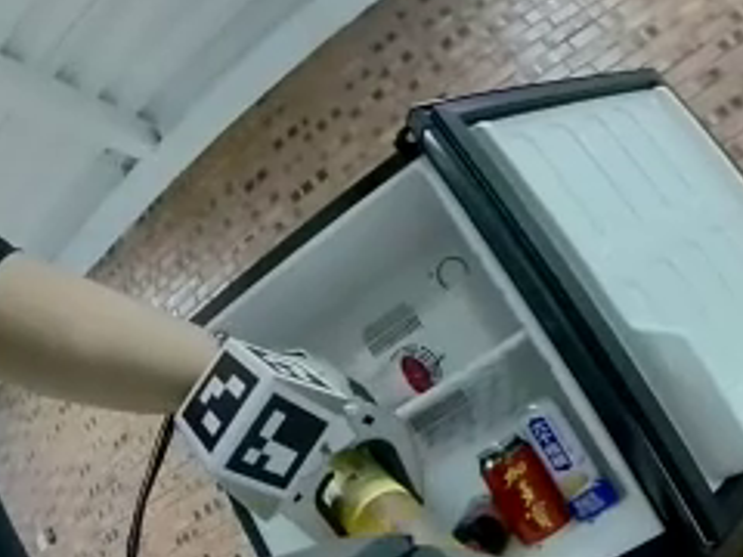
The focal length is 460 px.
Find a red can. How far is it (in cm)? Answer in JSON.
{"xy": [527, 499], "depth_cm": 48.3}
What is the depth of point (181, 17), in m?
1.81
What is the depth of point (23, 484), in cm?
249.6
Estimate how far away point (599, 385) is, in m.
0.38
